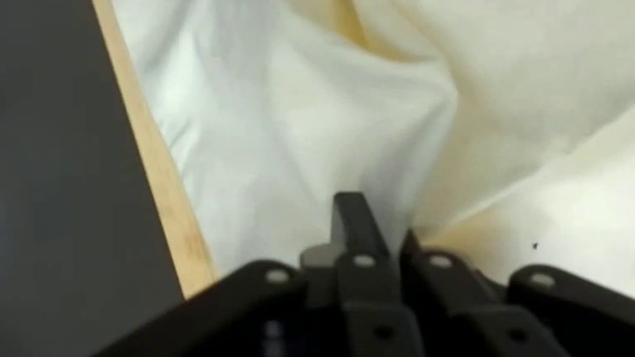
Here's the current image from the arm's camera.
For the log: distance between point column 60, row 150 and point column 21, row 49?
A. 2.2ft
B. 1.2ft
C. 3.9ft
B.
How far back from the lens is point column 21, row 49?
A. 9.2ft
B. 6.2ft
B.
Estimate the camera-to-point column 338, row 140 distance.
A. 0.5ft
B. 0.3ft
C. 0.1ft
A.
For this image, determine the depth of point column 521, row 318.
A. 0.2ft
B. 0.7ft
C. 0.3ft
C.
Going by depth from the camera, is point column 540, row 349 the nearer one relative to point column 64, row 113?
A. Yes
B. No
A.
